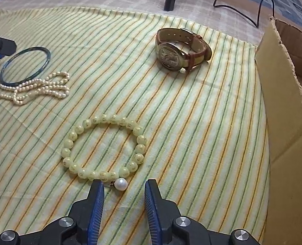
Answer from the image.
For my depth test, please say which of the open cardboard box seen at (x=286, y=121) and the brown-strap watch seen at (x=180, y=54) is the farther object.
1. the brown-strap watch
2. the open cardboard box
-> 1
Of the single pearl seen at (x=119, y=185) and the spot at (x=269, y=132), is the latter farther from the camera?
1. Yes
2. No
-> 1
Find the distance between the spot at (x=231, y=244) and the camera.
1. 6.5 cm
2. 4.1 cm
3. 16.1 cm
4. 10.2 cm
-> 1
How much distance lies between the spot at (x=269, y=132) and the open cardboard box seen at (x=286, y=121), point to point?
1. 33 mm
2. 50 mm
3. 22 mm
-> 1
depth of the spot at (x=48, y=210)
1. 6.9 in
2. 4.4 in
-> 2
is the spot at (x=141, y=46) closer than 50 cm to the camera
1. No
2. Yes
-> 2
